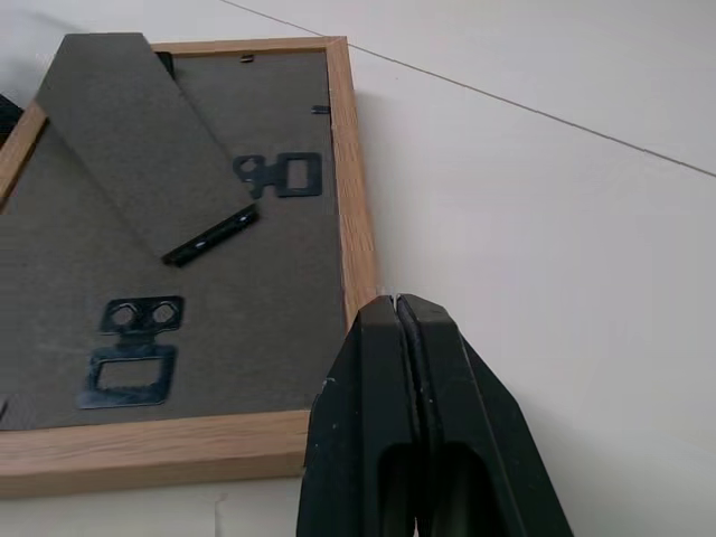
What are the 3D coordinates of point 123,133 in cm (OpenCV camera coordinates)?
(-8.0, -4.7, 15.3)

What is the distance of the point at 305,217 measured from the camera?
139 millimetres

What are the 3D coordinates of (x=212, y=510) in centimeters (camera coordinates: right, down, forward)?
(-3.5, 6.1, 10.9)

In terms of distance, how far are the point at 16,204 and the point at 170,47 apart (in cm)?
9.8

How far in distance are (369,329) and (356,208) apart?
6.9 centimetres

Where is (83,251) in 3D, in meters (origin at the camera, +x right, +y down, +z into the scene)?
(-0.081, -0.005, 0.131)

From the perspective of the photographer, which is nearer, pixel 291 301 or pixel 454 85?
pixel 291 301

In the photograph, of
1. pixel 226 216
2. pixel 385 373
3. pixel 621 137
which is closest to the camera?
pixel 385 373

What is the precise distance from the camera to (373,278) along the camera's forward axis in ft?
0.397

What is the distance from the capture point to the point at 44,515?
105 millimetres

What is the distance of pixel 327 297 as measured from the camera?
0.384 ft

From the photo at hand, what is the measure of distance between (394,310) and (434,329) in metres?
0.016

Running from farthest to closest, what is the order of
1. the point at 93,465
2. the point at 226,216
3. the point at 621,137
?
the point at 621,137
the point at 226,216
the point at 93,465

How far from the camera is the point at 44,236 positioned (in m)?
0.133

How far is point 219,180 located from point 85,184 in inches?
1.79

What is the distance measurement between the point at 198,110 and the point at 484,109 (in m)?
0.131

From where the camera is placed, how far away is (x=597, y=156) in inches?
7.58

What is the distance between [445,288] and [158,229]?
0.306 ft

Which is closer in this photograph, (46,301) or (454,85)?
(46,301)

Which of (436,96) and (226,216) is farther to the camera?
(436,96)

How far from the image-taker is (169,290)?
12.3 centimetres

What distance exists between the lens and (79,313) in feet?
0.382

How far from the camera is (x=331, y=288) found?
0.389 ft
